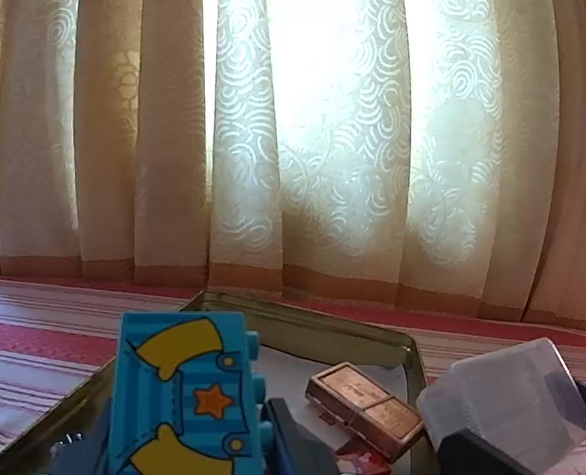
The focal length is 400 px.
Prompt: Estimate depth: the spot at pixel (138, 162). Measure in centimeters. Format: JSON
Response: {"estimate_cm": 42.5}

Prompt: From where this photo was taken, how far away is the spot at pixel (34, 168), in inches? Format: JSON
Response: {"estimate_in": 15.9}

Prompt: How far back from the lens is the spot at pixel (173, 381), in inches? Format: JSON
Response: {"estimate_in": 3.8}

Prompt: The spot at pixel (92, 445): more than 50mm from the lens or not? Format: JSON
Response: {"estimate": true}

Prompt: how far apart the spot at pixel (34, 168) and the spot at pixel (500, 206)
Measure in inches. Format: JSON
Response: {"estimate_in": 25.1}

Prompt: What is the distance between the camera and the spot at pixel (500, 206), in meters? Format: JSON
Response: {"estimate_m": 0.548}

